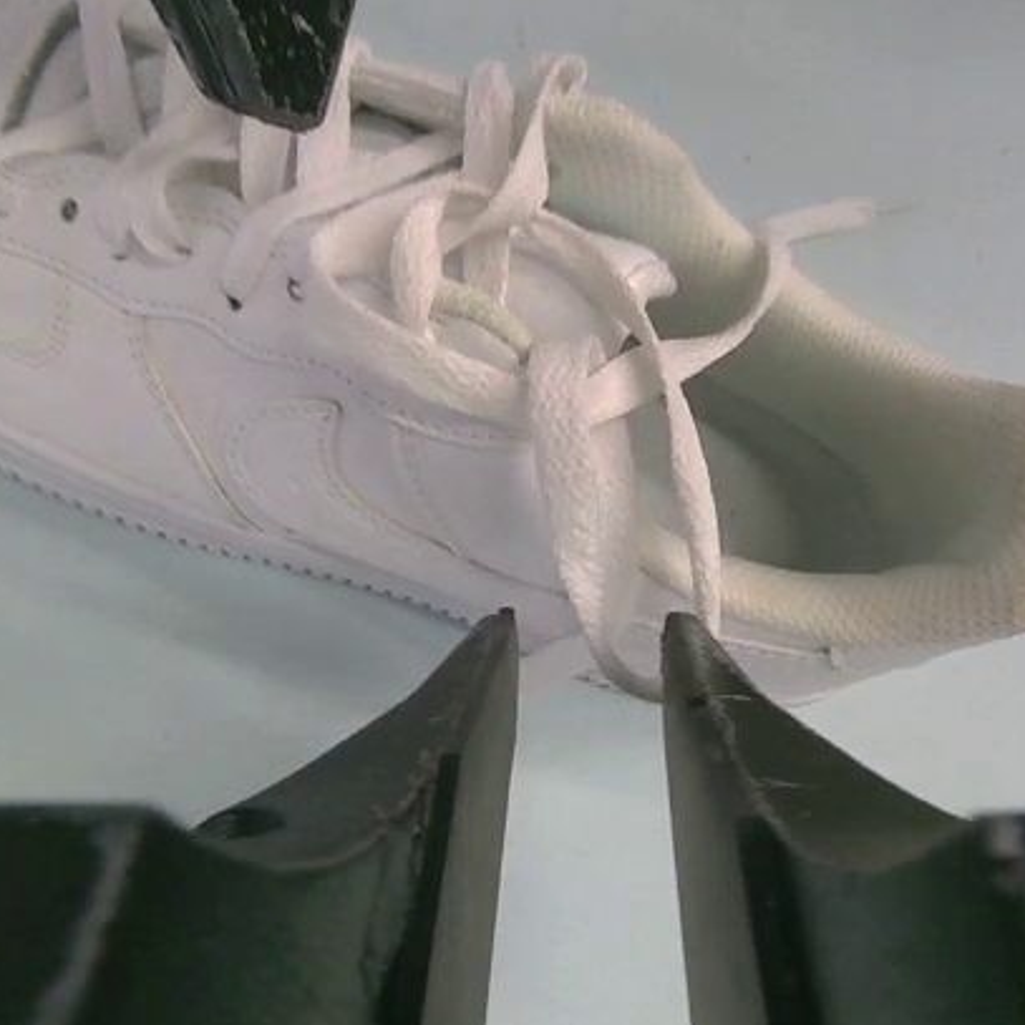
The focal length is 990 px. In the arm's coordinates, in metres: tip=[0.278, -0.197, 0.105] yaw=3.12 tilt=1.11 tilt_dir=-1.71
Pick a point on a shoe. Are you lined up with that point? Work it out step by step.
Shoe: pixel (447, 348)
Spot straight below the gripper: (585, 642)
Error right in the image: about -0.023 m
Error up in the image: about 0.040 m
Image right, in the arm's axes = (cos(yaw), sin(yaw)) = (cos(3.12), sin(3.12)) = (-1.000, 0.022)
Image up, in the arm's axes = (-sin(yaw), cos(yaw)) = (-0.022, -1.000)
Move = error right * image right + error up * image up = -0.023 * (-1.000, 0.022) + 0.040 * (-0.022, -1.000) = (0.022, -0.041) m
Goal = tip + move = (0.278, -0.197) + (0.022, -0.041) = (0.300, -0.238) m
Length of the move = sqrt(0.022^2 + (-0.041)^2) = 0.047 m
Lined up (within 0.02 m)? 0.047 >= 0.02, so no
